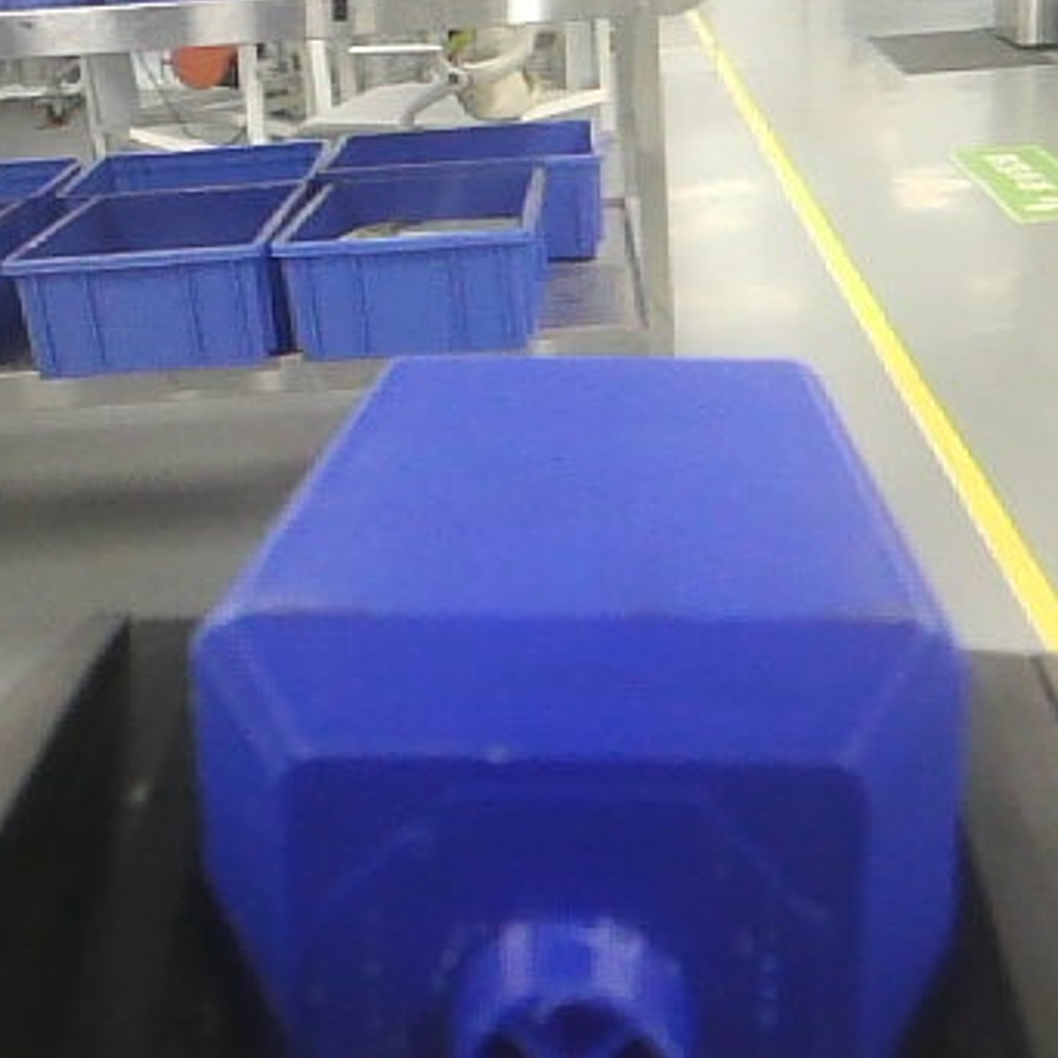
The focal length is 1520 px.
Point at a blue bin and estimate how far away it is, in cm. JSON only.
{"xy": [137, 279], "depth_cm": 201.9}
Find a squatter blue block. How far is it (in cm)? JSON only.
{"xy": [586, 679], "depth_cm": 7.8}
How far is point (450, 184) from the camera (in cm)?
242.6
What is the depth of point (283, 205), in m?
2.253
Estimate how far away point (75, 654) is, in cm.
9.8
